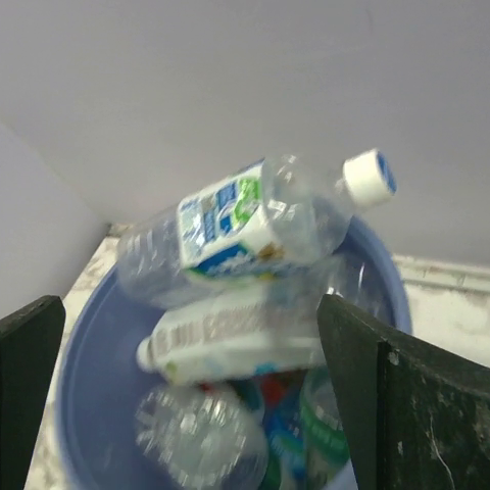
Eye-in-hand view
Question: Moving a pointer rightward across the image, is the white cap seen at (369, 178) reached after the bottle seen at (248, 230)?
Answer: Yes

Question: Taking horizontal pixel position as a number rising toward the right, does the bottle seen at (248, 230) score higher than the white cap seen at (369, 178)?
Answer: No

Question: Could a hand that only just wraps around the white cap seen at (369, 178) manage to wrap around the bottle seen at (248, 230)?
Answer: No

